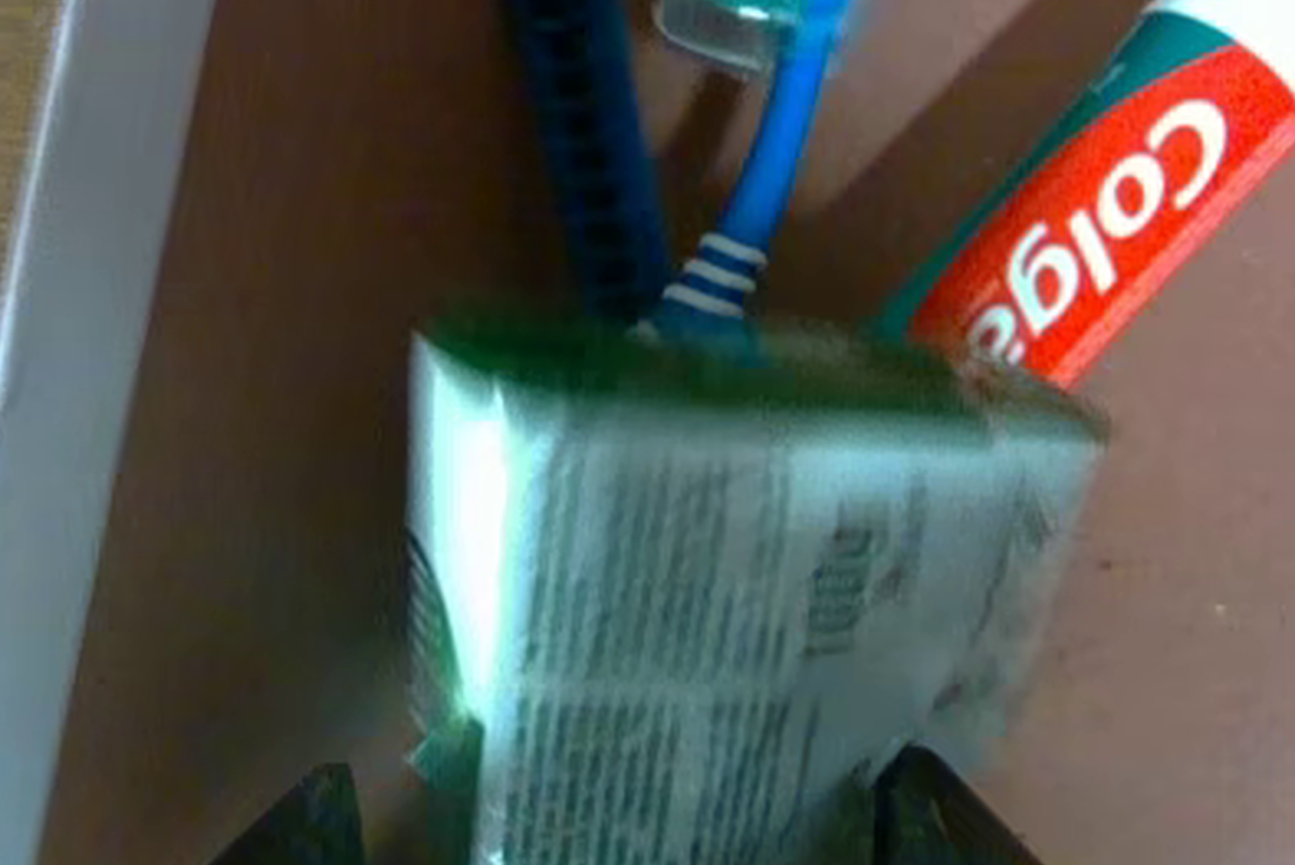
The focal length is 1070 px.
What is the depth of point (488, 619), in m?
0.073
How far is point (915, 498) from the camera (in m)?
0.081
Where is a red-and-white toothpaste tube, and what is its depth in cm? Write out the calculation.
Location: (1201, 103)
Opposite edges: (1109, 69), (1243, 195)
Span in pixels = sqrt((1243 - 1109)^2 + (195 - 69)^2) = 184 px
Physical span: about 1.9 cm
Distance from the camera = focal length * physical span / span in pixels = 1070 * 1.9 / 184 = 11.0 cm
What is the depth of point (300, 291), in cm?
10.6
